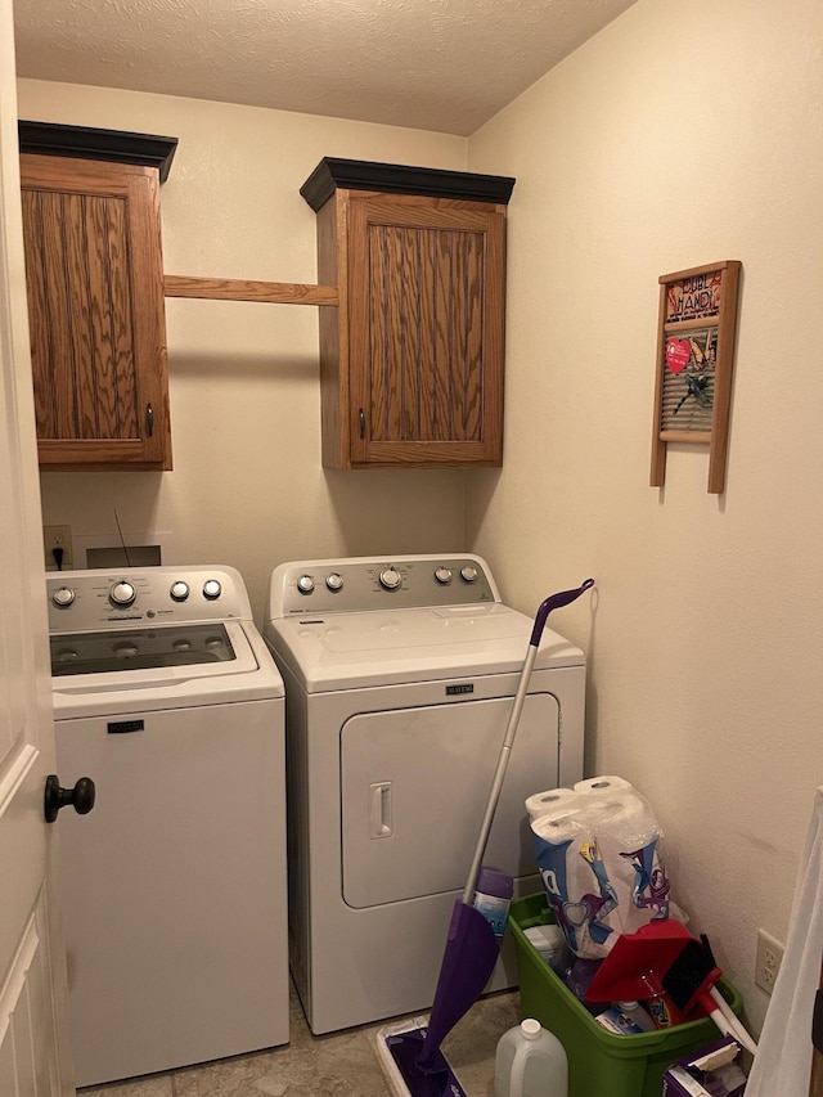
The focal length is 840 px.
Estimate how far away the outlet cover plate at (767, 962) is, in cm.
164.8
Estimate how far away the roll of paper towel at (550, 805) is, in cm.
190.9
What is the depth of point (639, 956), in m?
1.66
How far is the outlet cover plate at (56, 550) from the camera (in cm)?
251.6
